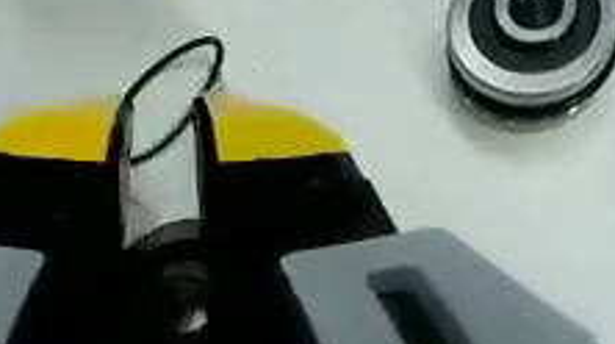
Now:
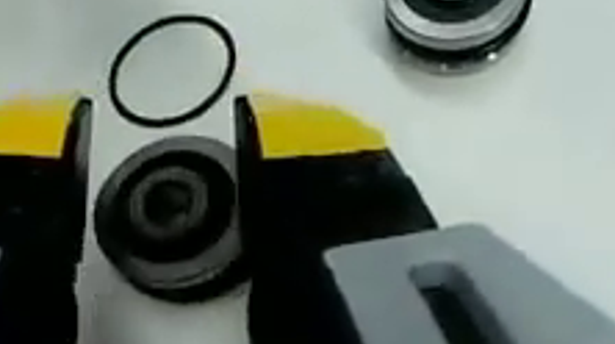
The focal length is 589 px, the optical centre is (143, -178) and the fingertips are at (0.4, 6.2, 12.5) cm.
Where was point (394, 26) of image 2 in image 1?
[461, 73]
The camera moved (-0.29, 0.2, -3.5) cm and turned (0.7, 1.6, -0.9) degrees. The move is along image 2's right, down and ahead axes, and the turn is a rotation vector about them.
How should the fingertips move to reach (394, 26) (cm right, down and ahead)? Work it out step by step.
Match in image 1: (461, 73)
Lens distortion: too large to triangulate
Estimated depth ~ 14.1 cm
Right of the camera ~ 6.7 cm
Down from the camera ~ 5.5 cm
Offset = (right, down, depth) - fingertips = (6.7, 5.5, 14.1) - (0.4, 6.2, 12.5) = (6.3, -0.7, 1.6) cm
Between the fingers? no
